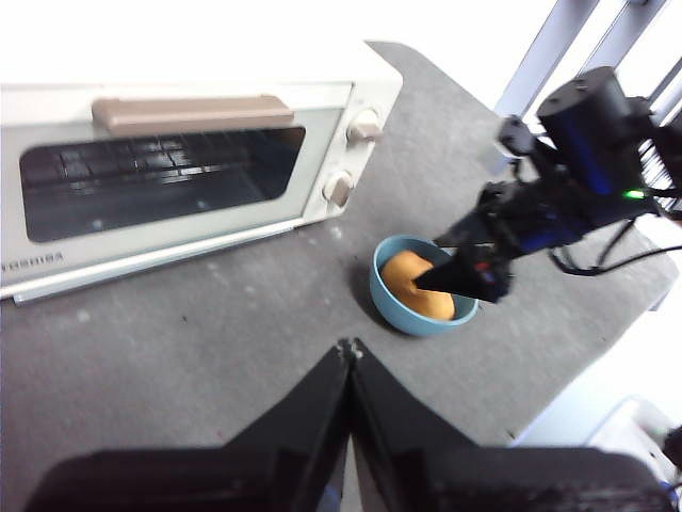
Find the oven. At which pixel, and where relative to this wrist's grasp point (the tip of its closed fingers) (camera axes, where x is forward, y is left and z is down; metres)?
(160, 226), offset (0.293, 0.163, -0.055)

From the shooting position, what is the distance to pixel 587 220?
1.291 ft

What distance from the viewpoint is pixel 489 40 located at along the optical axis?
4.711 feet

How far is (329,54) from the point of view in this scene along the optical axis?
0.427 m

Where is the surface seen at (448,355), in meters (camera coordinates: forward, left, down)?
(0.522, -0.107, 0.107)

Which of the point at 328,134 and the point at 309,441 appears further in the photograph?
the point at 328,134

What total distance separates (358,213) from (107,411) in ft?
1.248

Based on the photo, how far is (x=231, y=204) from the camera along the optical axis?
1.490ft

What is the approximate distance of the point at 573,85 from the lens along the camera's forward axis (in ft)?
1.171

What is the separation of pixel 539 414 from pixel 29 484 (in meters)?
0.453

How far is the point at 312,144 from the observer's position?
0.456 m

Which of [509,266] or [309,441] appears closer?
[309,441]

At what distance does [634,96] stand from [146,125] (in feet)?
1.100

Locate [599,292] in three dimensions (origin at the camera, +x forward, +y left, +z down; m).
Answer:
(0.715, -0.368, 0.053)

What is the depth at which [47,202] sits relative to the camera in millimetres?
334

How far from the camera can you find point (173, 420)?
371 millimetres

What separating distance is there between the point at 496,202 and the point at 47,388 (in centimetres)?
39.4

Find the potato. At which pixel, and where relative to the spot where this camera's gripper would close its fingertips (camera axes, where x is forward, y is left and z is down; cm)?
(407, 278), offset (38.0, -6.0, -0.6)
